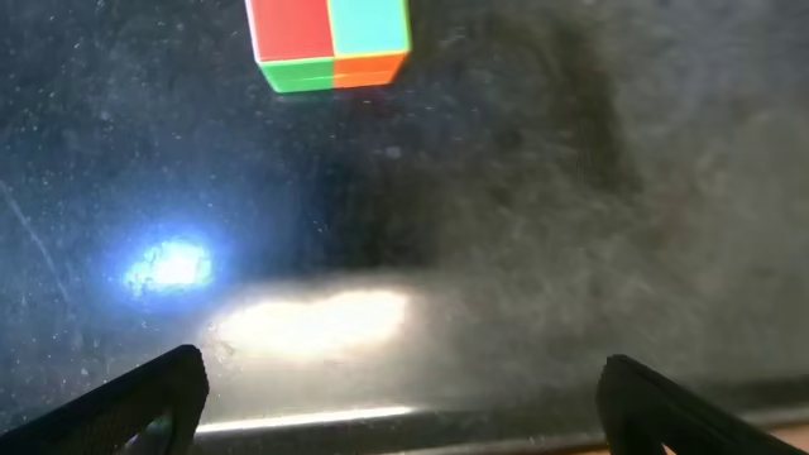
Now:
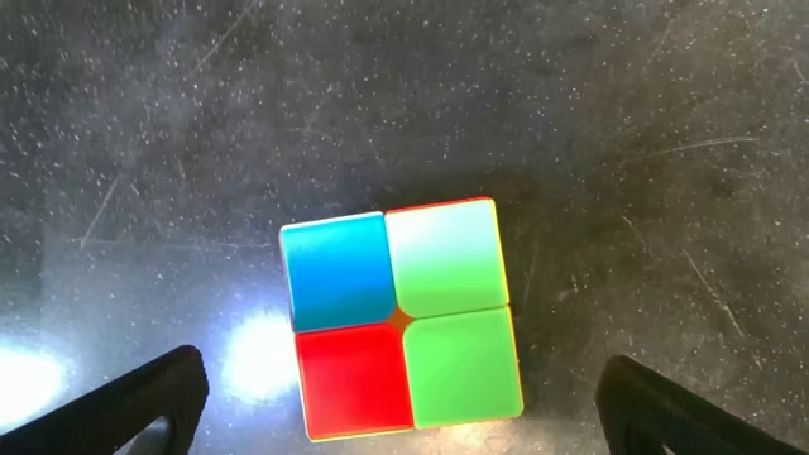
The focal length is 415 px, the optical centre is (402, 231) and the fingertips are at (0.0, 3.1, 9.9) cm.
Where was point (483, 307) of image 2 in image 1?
out of view
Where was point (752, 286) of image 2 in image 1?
[571, 45]
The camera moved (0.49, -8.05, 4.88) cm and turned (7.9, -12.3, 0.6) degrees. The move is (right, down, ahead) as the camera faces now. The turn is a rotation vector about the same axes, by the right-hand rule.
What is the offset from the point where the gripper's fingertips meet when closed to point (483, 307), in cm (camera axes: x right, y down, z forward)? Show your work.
Match in image 1: out of view, so can't triangulate
Depth ≈ 9.0 cm
Right of the camera = (x - centre x) × depth / focal length = (483 - 402) × 9.0 / 415 = 1.8 cm
Down from the camera = (y - centre y) × depth / focal length = (307 - 231) × 9.0 / 415 = 1.6 cm
Offset = (right, down, depth) - fingertips = (1.8, 1.6, 9.0) - (0.0, 3.1, 9.9) = (1.8, -1.5, -0.9) cm
Between the fingers? maybe
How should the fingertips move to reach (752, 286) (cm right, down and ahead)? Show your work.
Match in image 1: (571, 45)
Lens distortion: small
Without the rotation = (571, 45) rotated by (-7.9, 12.3, -0.6) degrees = (672, 91)
Parallax in y = 91 - 286 = -195 px
Pixels from centre = 91 - 231 = -140 px
Depth = (focal length × move down - pixels from centre × move ahead) / parallax = (415 × (-8.05) - (-140) × 4.88) / (-195) = (-3340.75 - (-683.2)) / (-195) = -2657.55 / (-195) = 13.6 cm
Right of the camera = (x - centre x) × depth / focal length = (752 - 402) × 13.6 / 415 = 11.5 cm
Down from the camera = (y - centre y) × depth / focal length = (286 - 231) × 13.6 / 415 = 1.8 cm
Offset = (right, down, depth) - fingertips = (11.5, 1.8, 13.6) - (0.0, 3.1, 9.9) = (11.5, -1.3, 3.7) cm
Between the fingers? no
